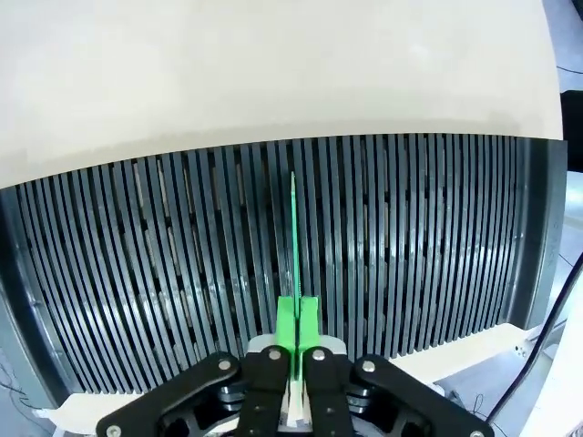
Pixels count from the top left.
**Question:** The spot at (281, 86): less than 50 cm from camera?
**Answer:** yes

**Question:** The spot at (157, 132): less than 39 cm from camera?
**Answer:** yes

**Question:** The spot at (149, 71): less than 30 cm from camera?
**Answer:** yes

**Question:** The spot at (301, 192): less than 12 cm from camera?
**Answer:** no

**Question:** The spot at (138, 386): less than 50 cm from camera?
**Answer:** yes

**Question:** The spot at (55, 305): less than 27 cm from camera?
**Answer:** yes

